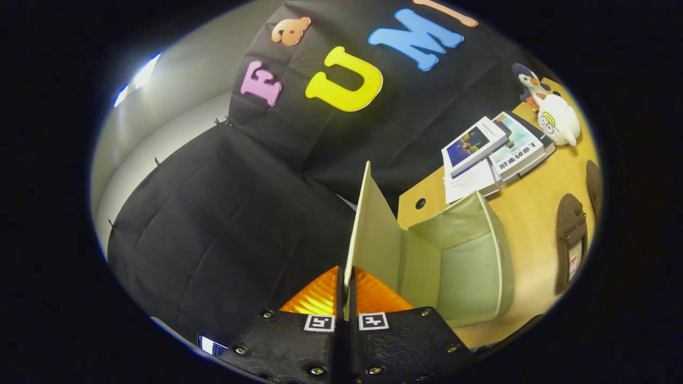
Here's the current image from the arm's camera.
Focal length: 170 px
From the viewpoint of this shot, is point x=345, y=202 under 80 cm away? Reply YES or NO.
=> NO
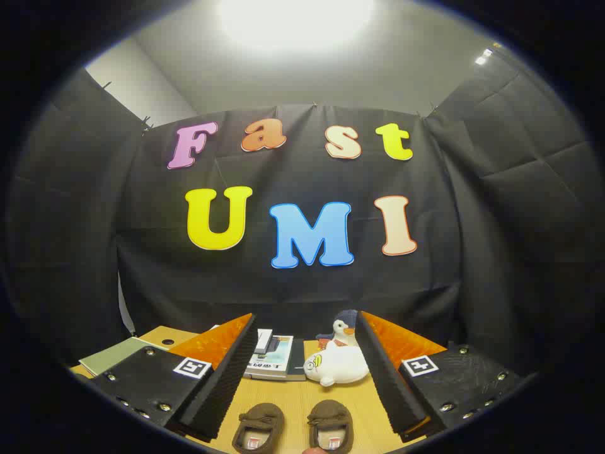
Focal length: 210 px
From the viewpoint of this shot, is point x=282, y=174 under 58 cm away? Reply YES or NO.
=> NO
